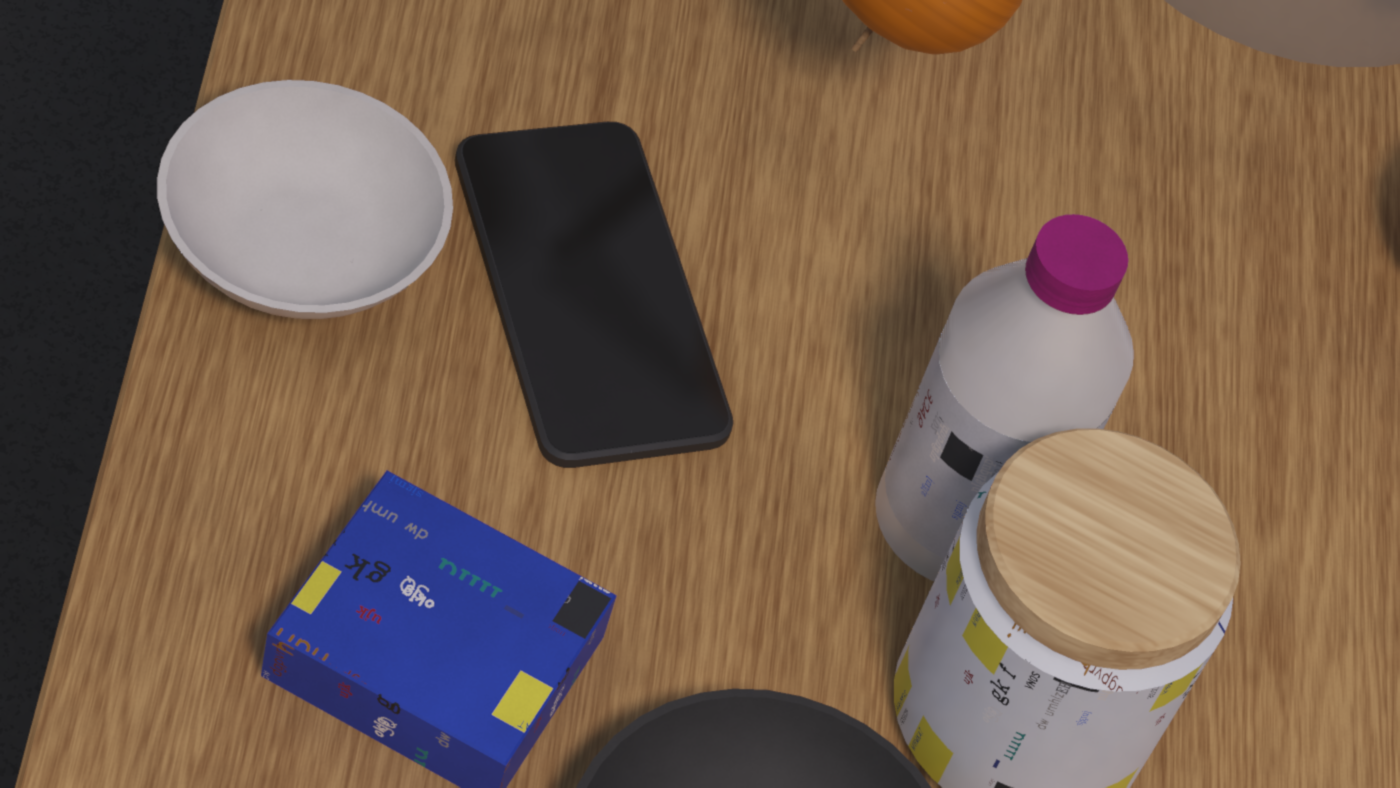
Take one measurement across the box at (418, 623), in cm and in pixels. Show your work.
Real size ≈ 9.0 cm
Endpoints: (316, 567), (560, 703)
Size in the image = √((560 − 316)² + (703 − 567)²) = 279 px
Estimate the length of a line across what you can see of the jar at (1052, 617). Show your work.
Real size ≈ 8.6 cm
Endpoints: (942, 566), (1193, 682)
Size in the image = √((1193 − 942)² + (682 − 566)²) = 277 px
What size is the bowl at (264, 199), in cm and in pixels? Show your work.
Real size ≈ 10.2 cm
Endpoints: (158, 199), (451, 199)
Size in the image = 451 − 158 = 293 px
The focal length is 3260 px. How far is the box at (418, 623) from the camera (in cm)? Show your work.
Distance from the camera = focal length × real size / size in the image = 3260 × 9.0 / 279 = 105.2 cm
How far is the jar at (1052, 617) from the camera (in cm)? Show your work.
Distance from the camera = focal length × real size / size in the image = 3260 × 8.6 / 277 = 101.2 cm
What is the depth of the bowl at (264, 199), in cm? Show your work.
Distance from the camera = focal length × real size / size in the image = 3260 × 10.2 / 293 = 113.5 cm
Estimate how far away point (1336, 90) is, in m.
1.30
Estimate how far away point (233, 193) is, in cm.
116.1
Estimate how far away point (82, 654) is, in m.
1.05
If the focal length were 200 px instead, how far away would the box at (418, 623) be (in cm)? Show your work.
Distance from the camera = focal length × real size / size in the image = 200 × 9.0 / 279 = 6.5 cm
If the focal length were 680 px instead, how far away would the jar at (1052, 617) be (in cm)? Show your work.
Distance from the camera = focal length × real size / size in the image = 680 × 8.6 / 277 = 21.1 cm
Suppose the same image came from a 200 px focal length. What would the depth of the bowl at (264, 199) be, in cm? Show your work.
Distance from the camera = focal length × real size / size in the image = 200 × 10.2 / 293 = 7.0 cm
